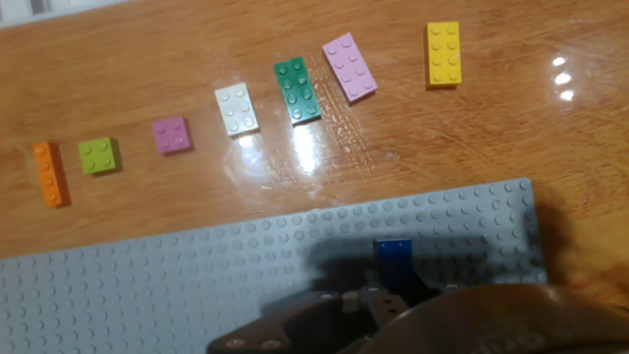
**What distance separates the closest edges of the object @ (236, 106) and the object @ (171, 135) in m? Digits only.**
0.018

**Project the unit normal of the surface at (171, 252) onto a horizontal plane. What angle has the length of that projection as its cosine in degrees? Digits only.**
89

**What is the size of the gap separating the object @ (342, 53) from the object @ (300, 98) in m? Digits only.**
0.012

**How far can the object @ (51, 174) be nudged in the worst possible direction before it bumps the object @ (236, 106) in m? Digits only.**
0.084

